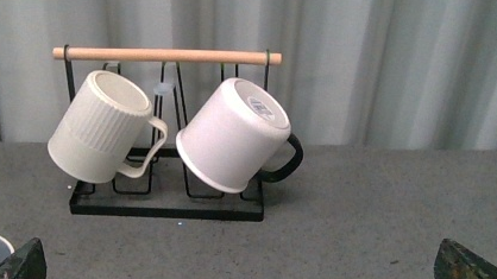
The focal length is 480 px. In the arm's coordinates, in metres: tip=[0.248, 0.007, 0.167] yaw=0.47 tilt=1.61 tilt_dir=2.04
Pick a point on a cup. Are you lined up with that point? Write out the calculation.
Cup: at (108, 114)
Where the gripper would land if lowered vertically: below the image
Error right in the image ~ -0.094 m
Error up in the image ~ 0.344 m
Image right, in the arm's axes = (cos(yaw), sin(yaw)) = (cos(0.47), sin(0.47)) = (0.892, 0.453)
Image up, in the arm's axes = (-sin(yaw), cos(yaw)) = (-0.453, 0.892)
Move = error right * image right + error up * image up = -0.094 * (0.892, 0.453) + 0.344 * (-0.453, 0.892) = (-0.240, 0.264) m
Goal = tip + move = (0.248, 0.007) + (-0.240, 0.264) = (0.008, 0.271) m
Length of the move = sqrt((-0.240)**2 + 0.264**2) = 0.357 m
Lined up (within 0.02 m)? 0.357 >= 0.02, so no
